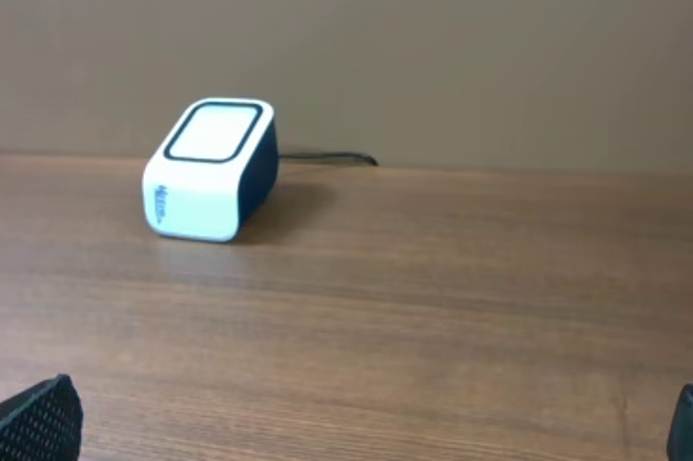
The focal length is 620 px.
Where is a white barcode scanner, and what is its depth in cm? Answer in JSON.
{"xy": [216, 161], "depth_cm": 50.7}
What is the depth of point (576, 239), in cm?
49.5
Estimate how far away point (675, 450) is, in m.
0.094
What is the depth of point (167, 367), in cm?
37.8
